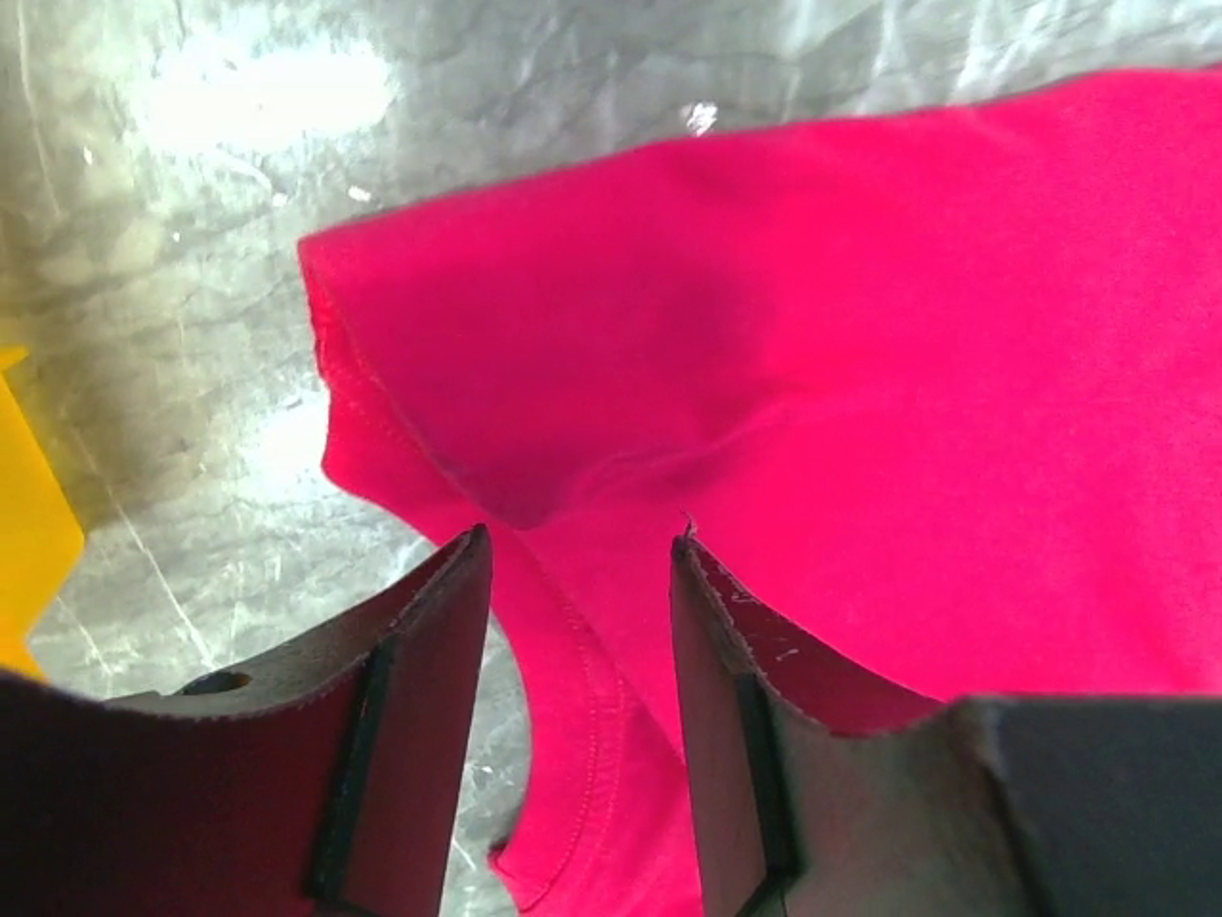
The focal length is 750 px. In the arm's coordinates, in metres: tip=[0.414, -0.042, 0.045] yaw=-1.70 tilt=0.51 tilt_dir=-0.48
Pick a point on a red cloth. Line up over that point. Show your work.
Red cloth: pixel (905, 352)
Going straight down, the gripper lands at: (562, 495)
Gap right in the image ≈ 0.083 m
Gap up in the image ≈ 0.030 m
Image right, in the arm's axes = (cos(yaw), sin(yaw)) = (cos(-1.70), sin(-1.70)) = (-0.129, -0.992)
Image up, in the arm's axes = (-sin(yaw), cos(yaw)) = (0.992, -0.129)
Move = gap right × image right + gap up × image up = 0.083 × (-0.129, -0.992) + 0.030 × (0.992, -0.129) = (0.019, -0.086) m
New position = tip + move = (0.414, -0.042) + (0.019, -0.086) = (0.433, -0.128) m
Length of the move = √(0.019² + (-0.086)²) = 0.088 m
Lined up before moving (within 0.02 m)? 0.088 ≥ 0.02, so no
